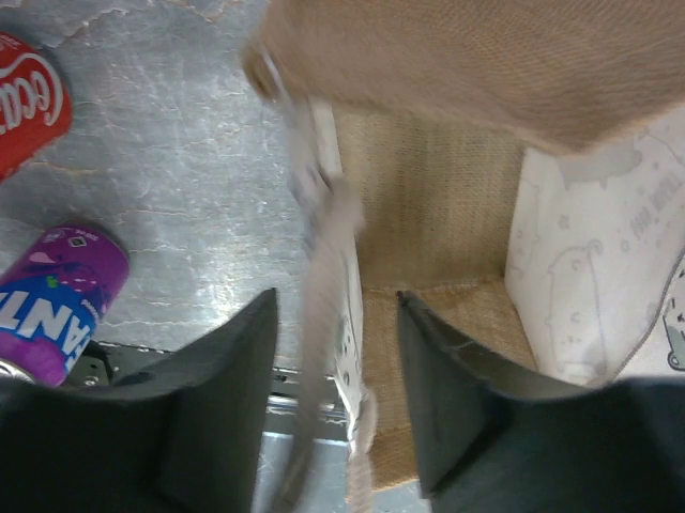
> how far between the point at <197, 184> and the point at <115, 283>
(Unit: mm)
They're about 96 millimetres apart.
> Determine whether the point at <27, 158> is located at a distance greater than 500 millimetres from the camera. Write 1 for yes and 0 for no.
0
> For this image, determine the depth of the point at <115, 283>. (Unit: mm)
I'd estimate 296 millimetres.
> For the point at <393, 170> and the point at <536, 378>, which is farther from the camera?
Probably the point at <393, 170>.
> The point at <197, 184> — depth? (Unit: mm)
Estimated at 276 millimetres.
